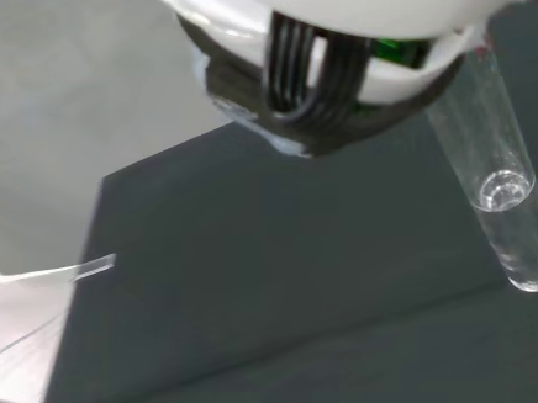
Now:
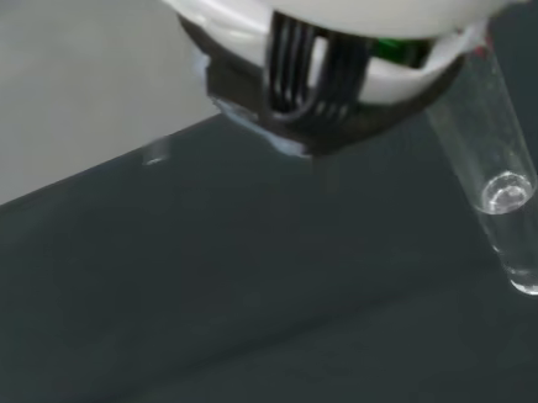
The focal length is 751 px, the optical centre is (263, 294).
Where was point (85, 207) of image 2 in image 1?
[224, 158]
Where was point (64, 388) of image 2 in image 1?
[219, 338]
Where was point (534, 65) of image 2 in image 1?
out of view
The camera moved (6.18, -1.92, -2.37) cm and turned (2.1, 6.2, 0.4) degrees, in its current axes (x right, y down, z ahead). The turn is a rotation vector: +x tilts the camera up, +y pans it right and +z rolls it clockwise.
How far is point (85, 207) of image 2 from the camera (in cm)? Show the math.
In image 1: (224, 158)
Lens distortion: small
Without the rotation = (224, 158) rotated by (-2.1, -6.2, -0.4) degrees = (141, 185)
Shift in x = 141 - 85 = 56 px
Pixels from centre = 141 - 263 = -122 px
Depth = (focal length * move right - pixels from centre * move ahead) / shift = (751 * 6.18 - (-122) * (-2.37)) / 56 = (4641.18 - 289.14) / 56 = 4352.04 / 56 = 77.7 cm
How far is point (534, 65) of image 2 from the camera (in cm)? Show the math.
In image 1: out of view, so can't triangulate
Estimated depth ~ 63.5 cm
